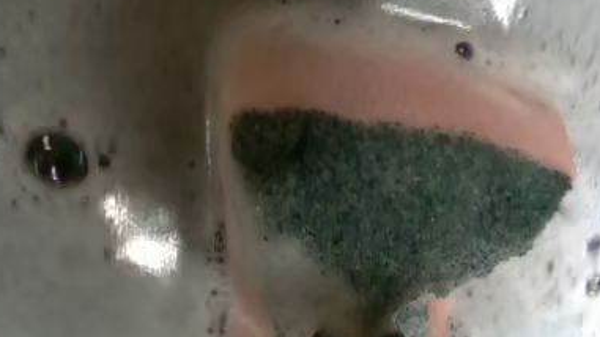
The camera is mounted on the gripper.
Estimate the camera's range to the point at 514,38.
8.2 centimetres.
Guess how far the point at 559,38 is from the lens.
8.2 centimetres.
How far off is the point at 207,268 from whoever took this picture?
10.0 centimetres.
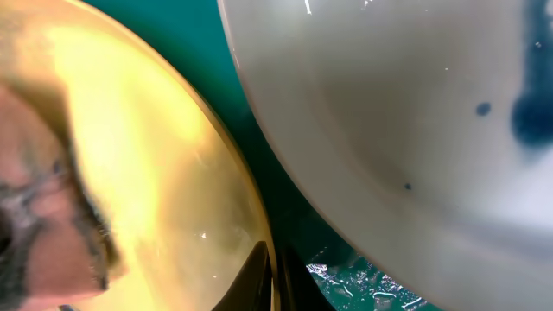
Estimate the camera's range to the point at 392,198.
8.3 centimetres.
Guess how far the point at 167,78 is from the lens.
9.3 centimetres.
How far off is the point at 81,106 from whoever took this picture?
10.5 centimetres.
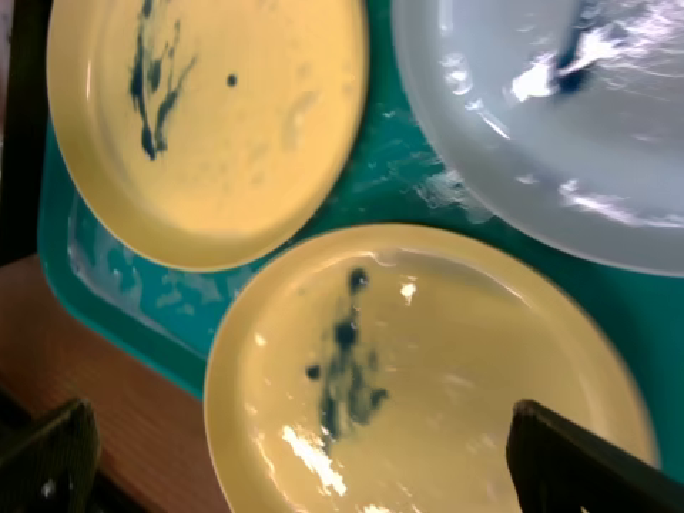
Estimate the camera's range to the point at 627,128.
16.9 centimetres.
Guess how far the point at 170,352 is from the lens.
26.8 centimetres.
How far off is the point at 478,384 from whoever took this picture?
20.1 centimetres.
